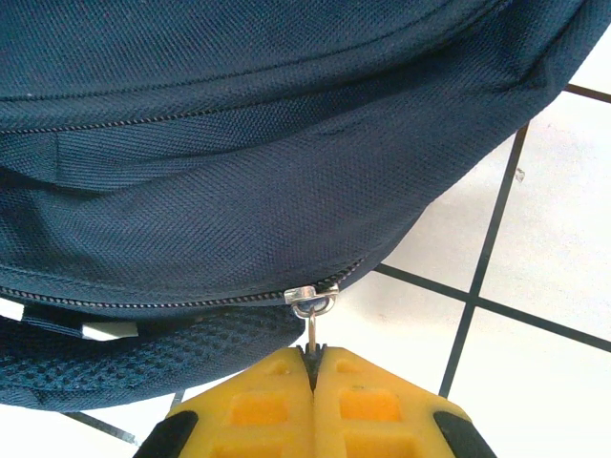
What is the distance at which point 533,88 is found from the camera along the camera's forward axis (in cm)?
9.9

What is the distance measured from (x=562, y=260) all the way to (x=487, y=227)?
3.2cm

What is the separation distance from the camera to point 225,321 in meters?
0.115

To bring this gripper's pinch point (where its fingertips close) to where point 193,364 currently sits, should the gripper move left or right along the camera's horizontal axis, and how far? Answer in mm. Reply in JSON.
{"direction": "left", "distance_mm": 36}

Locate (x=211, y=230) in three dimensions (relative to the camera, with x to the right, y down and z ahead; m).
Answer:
(-0.023, -0.001, 0.092)

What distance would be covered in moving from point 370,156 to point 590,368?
0.130m

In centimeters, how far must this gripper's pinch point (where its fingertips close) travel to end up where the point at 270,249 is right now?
3.2

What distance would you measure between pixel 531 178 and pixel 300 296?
117 mm

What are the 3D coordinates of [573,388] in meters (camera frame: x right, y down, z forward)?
(0.104, 0.060, 0.144)

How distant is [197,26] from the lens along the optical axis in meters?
0.086

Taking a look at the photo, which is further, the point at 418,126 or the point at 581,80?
the point at 581,80

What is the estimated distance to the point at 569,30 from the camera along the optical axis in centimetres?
9.7

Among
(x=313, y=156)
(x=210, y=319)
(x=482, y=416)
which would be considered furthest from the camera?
(x=482, y=416)

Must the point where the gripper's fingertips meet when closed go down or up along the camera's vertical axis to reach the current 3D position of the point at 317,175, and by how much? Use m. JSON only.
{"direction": "up", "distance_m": 0.048}

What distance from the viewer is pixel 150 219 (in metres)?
0.093

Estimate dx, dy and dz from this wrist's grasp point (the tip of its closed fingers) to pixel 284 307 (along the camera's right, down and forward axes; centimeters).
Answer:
(-0.8, -1.2, 2.2)

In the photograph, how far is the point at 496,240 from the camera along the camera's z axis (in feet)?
0.506

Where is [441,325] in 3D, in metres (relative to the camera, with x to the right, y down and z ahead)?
(0.055, 0.037, 0.151)

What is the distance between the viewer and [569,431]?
0.467 ft

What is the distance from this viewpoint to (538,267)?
151 millimetres

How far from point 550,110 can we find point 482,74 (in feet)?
0.279

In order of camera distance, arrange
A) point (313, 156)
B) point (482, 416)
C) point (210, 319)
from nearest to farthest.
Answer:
point (313, 156) < point (210, 319) < point (482, 416)

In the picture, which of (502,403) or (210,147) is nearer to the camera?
(210,147)

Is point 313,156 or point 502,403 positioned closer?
point 313,156

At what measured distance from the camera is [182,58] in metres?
0.088

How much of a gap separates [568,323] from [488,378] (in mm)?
39

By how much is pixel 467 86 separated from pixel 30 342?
0.147m
